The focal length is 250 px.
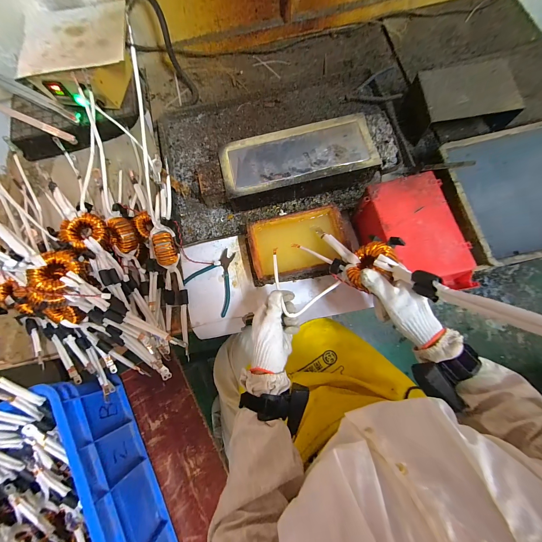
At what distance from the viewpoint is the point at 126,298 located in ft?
1.67

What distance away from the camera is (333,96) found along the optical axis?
0.69m

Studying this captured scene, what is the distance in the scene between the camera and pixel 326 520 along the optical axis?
0.686ft

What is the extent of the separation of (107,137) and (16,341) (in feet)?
1.91

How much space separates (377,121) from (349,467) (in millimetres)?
633

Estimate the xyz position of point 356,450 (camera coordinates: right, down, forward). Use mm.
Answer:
(88, 185, 256)

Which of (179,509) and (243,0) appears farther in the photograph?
(243,0)

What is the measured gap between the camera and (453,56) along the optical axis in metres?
0.73

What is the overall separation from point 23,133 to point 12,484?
32.40 inches

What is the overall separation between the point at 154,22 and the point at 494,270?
76.82 inches

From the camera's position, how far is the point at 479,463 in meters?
0.20

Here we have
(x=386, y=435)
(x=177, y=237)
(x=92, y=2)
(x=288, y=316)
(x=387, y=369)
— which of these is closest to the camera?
(x=386, y=435)

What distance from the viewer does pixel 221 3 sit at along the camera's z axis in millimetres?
685

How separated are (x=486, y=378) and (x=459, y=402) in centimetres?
5.0

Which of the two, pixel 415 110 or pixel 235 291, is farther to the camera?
pixel 415 110

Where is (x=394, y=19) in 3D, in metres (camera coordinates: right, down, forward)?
(0.382, -0.777, 0.770)

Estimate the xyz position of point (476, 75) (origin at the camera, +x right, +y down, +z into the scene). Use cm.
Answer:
(49.8, -47.2, 60.2)

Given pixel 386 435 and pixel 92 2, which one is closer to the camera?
pixel 386 435

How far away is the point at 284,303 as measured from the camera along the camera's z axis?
436 millimetres

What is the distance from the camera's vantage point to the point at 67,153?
625 millimetres

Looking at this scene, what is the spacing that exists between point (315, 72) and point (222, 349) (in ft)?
2.77

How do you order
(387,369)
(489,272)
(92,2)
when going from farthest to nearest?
(489,272) → (92,2) → (387,369)

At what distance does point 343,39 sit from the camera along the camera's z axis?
0.75 meters
